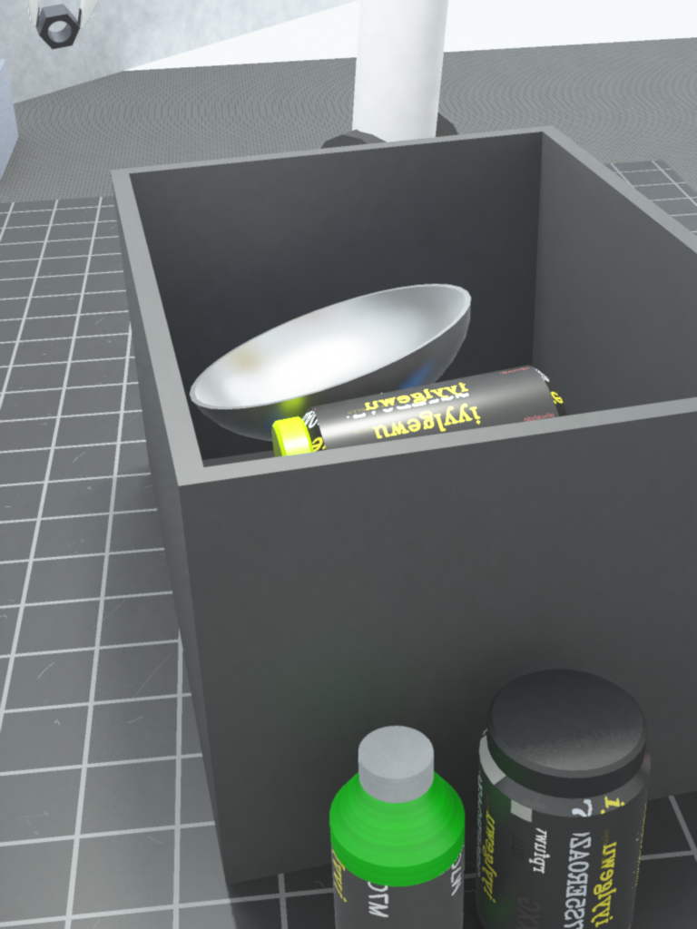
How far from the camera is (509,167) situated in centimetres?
87.4

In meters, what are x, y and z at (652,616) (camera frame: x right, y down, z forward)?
(0.137, 0.068, 0.577)

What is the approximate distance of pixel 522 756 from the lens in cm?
50.4

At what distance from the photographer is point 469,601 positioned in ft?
1.803

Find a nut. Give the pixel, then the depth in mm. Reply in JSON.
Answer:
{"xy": [63, 35], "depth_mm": 1384}

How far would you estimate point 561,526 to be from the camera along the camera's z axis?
54.0 cm

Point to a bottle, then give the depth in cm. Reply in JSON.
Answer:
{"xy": [397, 839], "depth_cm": 50.7}

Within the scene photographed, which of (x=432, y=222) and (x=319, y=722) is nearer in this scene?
(x=319, y=722)

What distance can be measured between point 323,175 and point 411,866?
0.489 m

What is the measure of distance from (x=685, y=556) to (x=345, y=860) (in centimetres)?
19.6

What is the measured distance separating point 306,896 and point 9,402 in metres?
0.561

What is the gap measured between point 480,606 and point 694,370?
0.222 meters

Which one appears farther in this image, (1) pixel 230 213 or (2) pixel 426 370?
(1) pixel 230 213

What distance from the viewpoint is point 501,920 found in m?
0.551

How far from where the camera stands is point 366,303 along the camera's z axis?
31.11 inches

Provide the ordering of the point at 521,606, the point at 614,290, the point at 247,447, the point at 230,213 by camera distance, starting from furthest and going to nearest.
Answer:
the point at 247,447, the point at 230,213, the point at 614,290, the point at 521,606

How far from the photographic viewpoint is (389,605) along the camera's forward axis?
541 millimetres

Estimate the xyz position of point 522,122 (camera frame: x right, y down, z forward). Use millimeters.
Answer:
(563, -1108, 4166)

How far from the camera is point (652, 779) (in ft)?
2.072
